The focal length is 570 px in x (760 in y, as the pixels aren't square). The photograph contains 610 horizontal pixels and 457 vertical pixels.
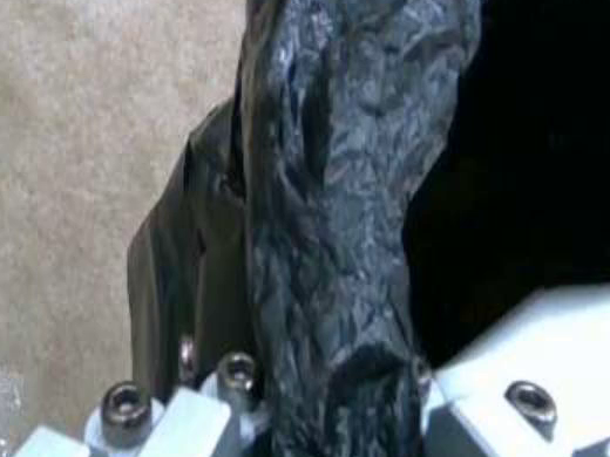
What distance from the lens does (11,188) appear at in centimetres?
43.5

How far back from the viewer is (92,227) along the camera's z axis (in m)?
0.472

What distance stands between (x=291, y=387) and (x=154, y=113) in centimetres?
51.5

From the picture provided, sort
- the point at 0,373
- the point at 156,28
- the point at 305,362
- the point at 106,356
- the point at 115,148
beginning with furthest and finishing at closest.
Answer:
1. the point at 156,28
2. the point at 115,148
3. the point at 106,356
4. the point at 0,373
5. the point at 305,362

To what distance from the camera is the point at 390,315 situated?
93 mm

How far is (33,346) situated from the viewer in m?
0.403

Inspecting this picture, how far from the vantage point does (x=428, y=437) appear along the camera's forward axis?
93mm

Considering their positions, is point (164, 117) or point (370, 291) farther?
point (164, 117)

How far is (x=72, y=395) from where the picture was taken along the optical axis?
1.347 ft

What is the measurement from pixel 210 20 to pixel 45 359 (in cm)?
38.3

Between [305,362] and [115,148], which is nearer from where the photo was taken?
[305,362]

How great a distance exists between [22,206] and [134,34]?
0.695 ft

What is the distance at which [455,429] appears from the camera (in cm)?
8.7

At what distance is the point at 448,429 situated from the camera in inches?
3.48

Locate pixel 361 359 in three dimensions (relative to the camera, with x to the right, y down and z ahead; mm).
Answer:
(8, 15, 90)

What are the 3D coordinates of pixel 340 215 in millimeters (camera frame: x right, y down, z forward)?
(6, -2, 97)

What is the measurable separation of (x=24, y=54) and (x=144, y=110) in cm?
12.0
